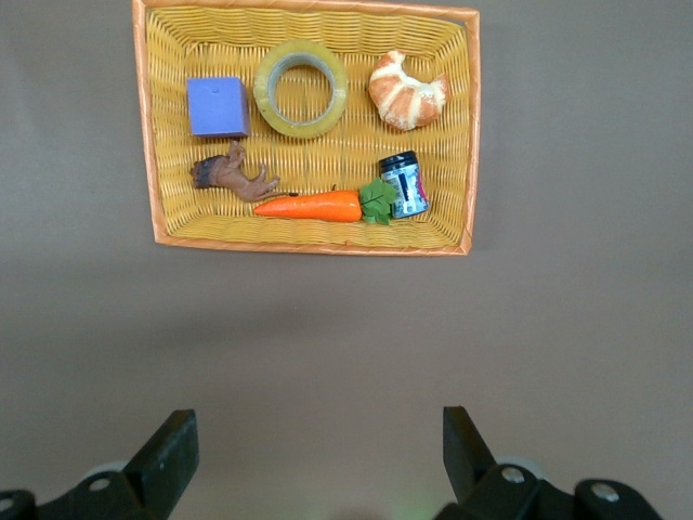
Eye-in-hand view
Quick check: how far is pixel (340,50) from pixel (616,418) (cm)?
About 67.1 cm

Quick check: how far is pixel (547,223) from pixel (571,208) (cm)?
About 3.9 cm

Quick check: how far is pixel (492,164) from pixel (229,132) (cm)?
About 34.3 cm

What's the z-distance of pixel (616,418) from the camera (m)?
About 0.638 m

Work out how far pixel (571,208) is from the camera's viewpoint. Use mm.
About 579 mm

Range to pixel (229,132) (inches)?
About 19.5 in

